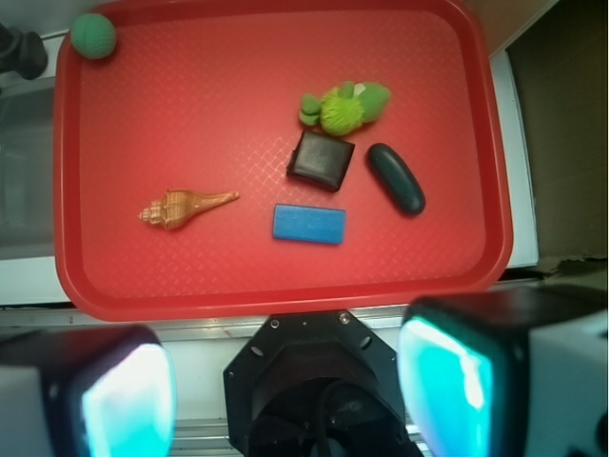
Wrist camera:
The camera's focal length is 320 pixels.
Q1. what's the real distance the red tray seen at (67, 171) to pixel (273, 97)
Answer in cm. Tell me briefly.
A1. About 19.8cm, straight-line.

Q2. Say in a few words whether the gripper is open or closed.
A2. It is open

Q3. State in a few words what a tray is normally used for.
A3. Carrying or holding items

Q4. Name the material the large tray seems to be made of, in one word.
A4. Plastic

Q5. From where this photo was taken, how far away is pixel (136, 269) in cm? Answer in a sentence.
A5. Its depth is about 27.7cm.

